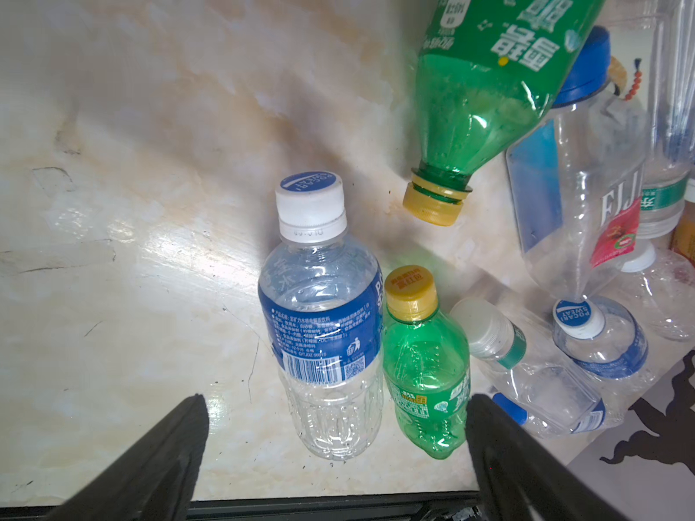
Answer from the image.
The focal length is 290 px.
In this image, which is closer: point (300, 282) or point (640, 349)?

point (300, 282)

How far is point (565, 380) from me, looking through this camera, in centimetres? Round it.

26 centimeters

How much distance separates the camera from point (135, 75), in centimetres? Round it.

11 centimeters

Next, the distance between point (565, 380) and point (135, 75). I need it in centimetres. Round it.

35 centimeters

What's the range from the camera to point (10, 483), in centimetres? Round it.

20 centimeters

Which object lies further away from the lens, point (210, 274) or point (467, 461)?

point (467, 461)

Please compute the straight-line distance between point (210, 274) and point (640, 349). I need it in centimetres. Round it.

35 centimeters

